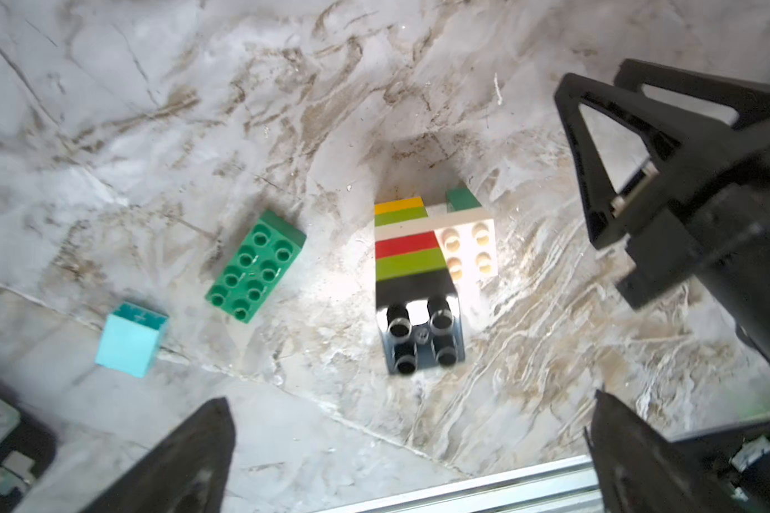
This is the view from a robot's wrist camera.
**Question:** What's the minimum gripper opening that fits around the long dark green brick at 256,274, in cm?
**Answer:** It measures about 3.0 centimeters.

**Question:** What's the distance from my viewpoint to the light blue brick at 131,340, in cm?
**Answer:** Maybe 24.6 centimeters.

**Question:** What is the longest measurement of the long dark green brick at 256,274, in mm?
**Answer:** I make the long dark green brick at 256,274 about 68 millimeters.

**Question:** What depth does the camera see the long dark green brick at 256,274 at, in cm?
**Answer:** Depth: 23.6 centimeters.

